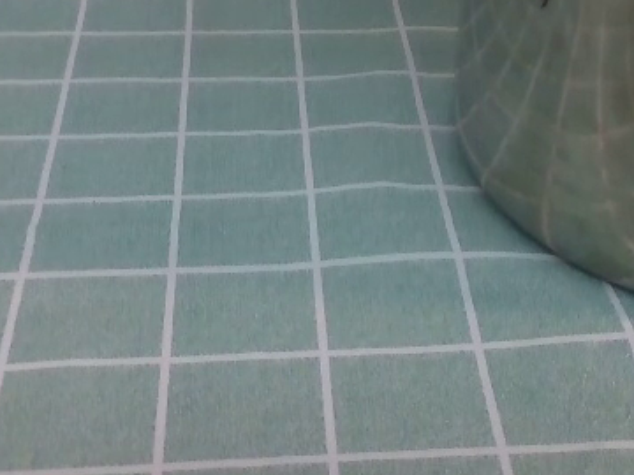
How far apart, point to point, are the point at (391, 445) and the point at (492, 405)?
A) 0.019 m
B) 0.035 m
B)
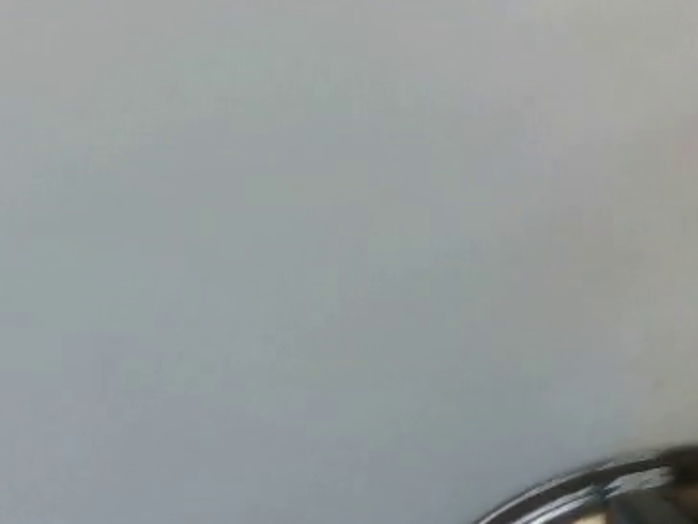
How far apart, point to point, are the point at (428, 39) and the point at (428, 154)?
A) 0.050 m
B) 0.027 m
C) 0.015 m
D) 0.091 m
A)
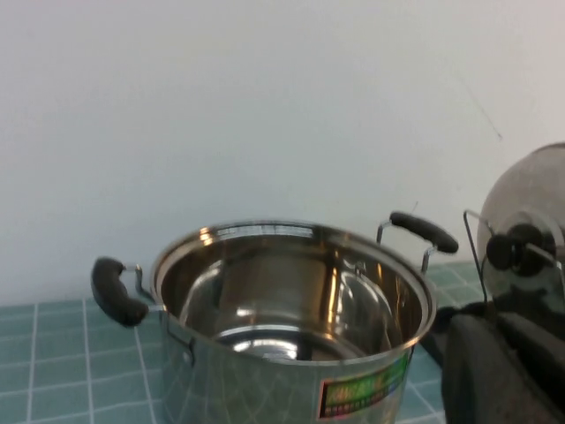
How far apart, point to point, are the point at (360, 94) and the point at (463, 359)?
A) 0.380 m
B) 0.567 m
B)
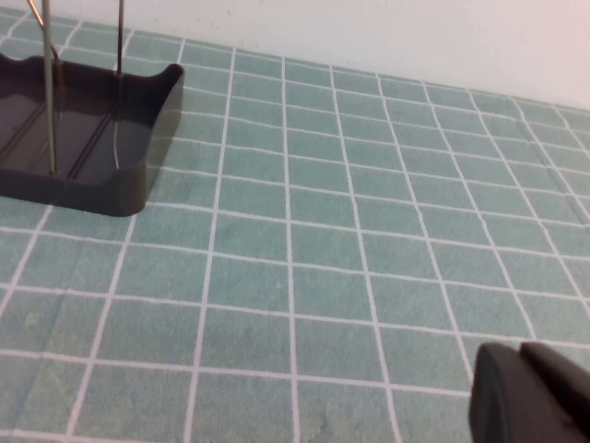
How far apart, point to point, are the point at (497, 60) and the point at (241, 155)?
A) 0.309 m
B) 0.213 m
A)
